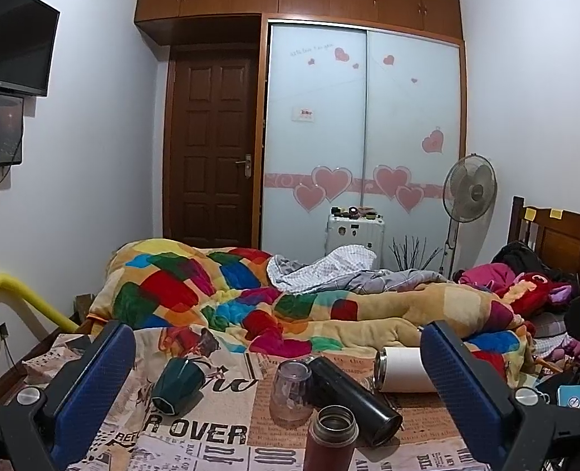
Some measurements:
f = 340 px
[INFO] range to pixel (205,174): 2.97 m
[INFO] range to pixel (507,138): 1.76 m
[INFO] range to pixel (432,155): 2.33 m
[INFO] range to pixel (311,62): 2.21 m
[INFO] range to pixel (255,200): 2.38 m
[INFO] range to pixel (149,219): 2.93 m
